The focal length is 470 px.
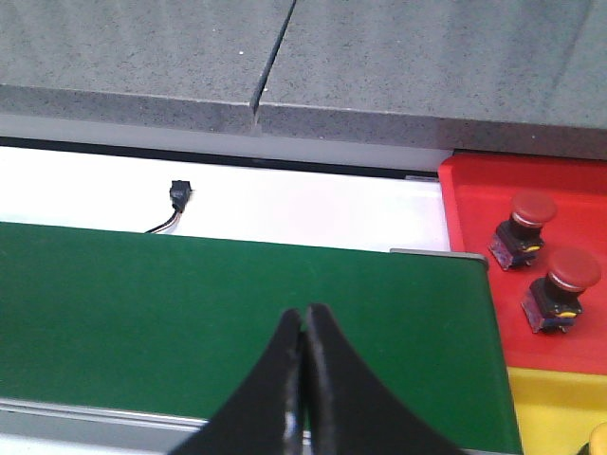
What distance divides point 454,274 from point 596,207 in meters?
0.255

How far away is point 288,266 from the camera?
14.69 inches

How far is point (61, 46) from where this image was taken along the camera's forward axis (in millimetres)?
579

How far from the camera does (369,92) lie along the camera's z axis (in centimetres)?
50.6

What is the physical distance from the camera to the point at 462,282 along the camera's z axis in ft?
1.193

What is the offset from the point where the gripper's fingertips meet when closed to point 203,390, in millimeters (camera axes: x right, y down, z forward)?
(-66, 81, 189)

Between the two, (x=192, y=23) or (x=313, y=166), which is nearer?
(x=313, y=166)

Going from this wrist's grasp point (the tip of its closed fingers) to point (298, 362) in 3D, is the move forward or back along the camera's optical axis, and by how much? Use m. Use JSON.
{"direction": "back", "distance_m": 0.028}

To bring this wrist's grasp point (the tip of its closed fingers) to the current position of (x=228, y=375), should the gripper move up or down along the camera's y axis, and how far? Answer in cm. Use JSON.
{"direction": "down", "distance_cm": 7.4}

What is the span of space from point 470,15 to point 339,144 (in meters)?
0.289

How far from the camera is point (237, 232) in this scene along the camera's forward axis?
0.494 meters

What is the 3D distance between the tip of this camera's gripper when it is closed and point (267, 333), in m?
0.225

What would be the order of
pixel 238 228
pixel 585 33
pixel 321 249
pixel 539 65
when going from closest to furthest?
1. pixel 321 249
2. pixel 238 228
3. pixel 539 65
4. pixel 585 33

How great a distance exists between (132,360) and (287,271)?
12.8 cm

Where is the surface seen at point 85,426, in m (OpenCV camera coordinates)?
(-0.145, 0.141, 0.317)

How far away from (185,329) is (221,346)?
3.1 cm

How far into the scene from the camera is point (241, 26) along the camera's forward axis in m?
0.617

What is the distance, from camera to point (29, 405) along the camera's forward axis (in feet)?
0.994

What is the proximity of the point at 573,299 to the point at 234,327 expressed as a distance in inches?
10.51

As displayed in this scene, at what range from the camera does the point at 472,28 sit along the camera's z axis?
612 millimetres

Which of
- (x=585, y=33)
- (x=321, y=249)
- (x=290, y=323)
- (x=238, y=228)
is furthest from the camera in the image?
(x=585, y=33)

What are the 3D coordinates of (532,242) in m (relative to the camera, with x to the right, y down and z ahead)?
(0.209, 0.023, 0.425)

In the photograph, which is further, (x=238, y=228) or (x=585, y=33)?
(x=585, y=33)

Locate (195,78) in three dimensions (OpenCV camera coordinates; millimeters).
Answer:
(-117, -155, 526)

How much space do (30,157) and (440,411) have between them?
545 mm

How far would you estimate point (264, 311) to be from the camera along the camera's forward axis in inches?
13.62
